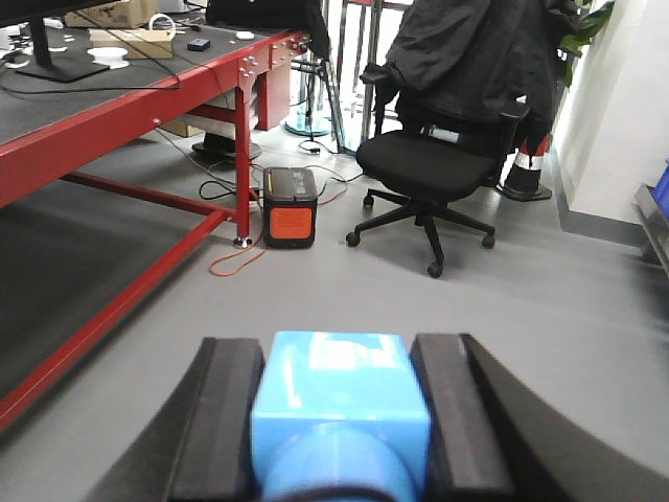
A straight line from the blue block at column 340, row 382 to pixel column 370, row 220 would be 2.11m long.
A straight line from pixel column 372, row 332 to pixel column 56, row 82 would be 1.18m long.
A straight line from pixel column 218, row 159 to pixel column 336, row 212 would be 0.79m long.
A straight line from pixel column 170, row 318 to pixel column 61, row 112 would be 0.81m long.
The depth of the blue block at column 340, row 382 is 0.09m.
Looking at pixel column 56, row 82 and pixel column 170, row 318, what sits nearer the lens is pixel column 56, row 82.
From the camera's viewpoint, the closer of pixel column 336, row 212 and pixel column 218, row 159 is pixel column 336, row 212.
